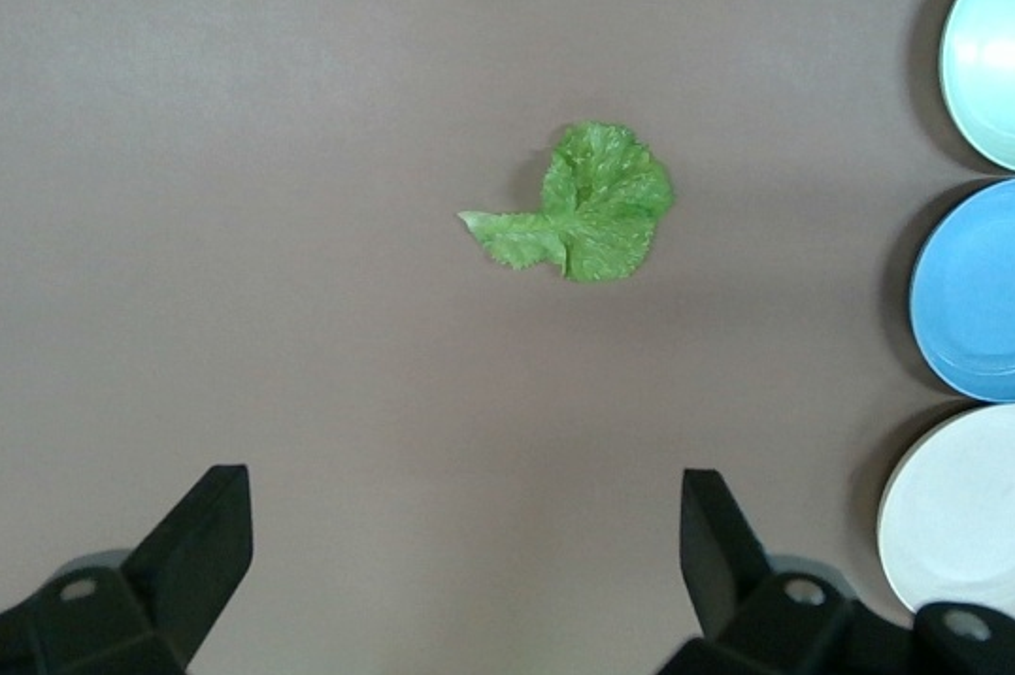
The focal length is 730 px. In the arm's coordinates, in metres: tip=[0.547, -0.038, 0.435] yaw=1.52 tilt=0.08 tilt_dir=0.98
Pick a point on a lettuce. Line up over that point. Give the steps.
Lettuce: at (608, 193)
Going straight down, the gripper lands at: (464, 243)
Error right in the image: about 0.116 m
Error up in the image: about 0.040 m
Image right, in the arm's axes = (cos(yaw), sin(yaw)) = (cos(1.52), sin(1.52)) = (0.051, 0.999)
Image up, in the arm's axes = (-sin(yaw), cos(yaw)) = (-0.999, 0.051)
Move = error right * image right + error up * image up = 0.116 * (0.051, 0.999) + 0.040 * (-0.999, 0.051) = (-0.034, 0.118) m
Target = tip + move = (0.547, -0.038) + (-0.034, 0.118) = (0.513, 0.080) m
Length of the move = sqrt((-0.034)^2 + 0.118^2) = 0.123 m
Lined up to begin with (within 0.02 m)? 0.123 >= 0.02, so no
